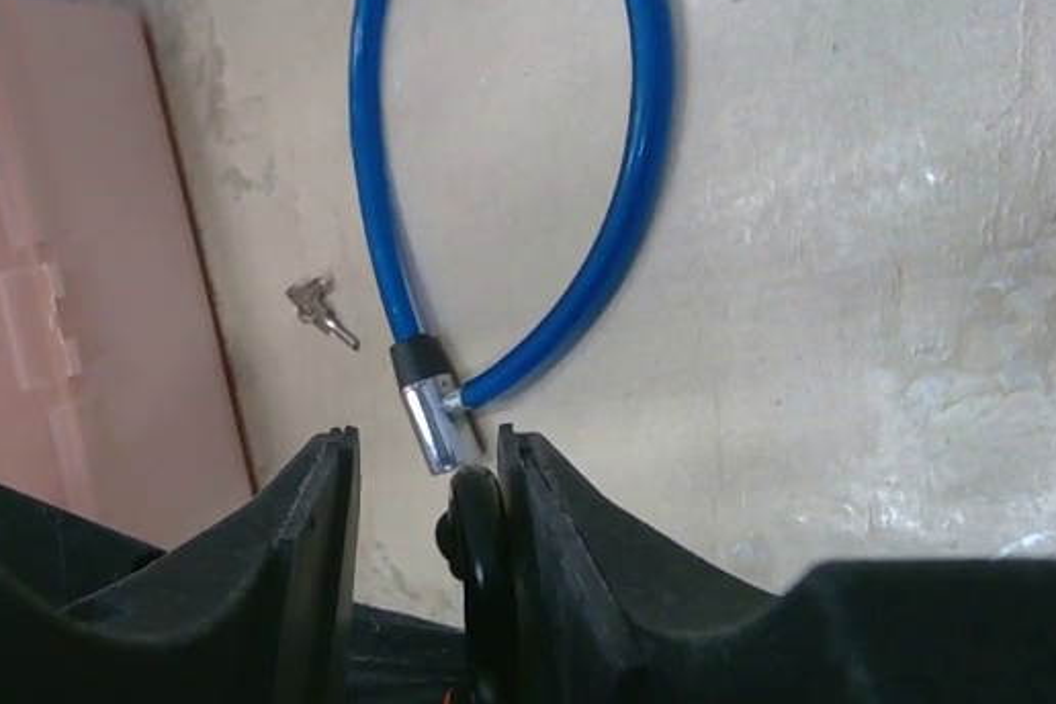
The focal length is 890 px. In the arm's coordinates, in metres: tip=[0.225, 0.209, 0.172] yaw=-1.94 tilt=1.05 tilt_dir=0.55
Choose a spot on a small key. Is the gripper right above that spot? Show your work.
Small key: at (308, 293)
Going straight down, the gripper lands at: (907, 283)
Offset right in the image ≈ -0.308 m
Offset up in the image ≈ -0.072 m
Image right, in the arm's axes = (cos(yaw), sin(yaw)) = (cos(-1.94), sin(-1.94)) = (-0.361, -0.933)
Image up, in the arm's axes = (-sin(yaw), cos(yaw)) = (0.933, -0.361)
Move = offset right × image right + offset up × image up = -0.308 × (-0.361, -0.933) + (-0.072) × (0.933, -0.361) = (0.044, 0.313) m
Target = tip + move = (0.225, 0.209) + (0.044, 0.313) = (0.269, 0.522) m
Distance to move = √(0.044² + 0.313²) = 0.316 m
Lined up (within 0.02 m)? 0.316 ≥ 0.02, so no
